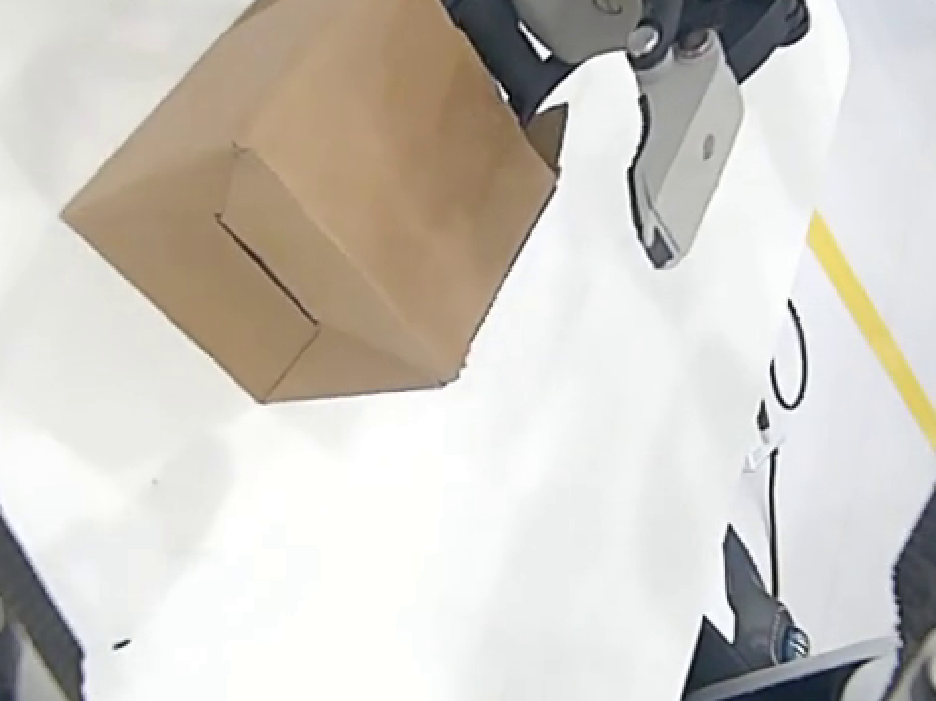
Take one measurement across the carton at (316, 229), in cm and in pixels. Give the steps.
Physical size ≈ 11.1 cm
Opposite edges: (203, 350), (477, 59)
Size in pixels = sqrt((477 - 203)^2 + (350 - 59)^2) = 400 px
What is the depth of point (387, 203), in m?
0.225
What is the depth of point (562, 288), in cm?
41.2
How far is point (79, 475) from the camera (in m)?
0.244
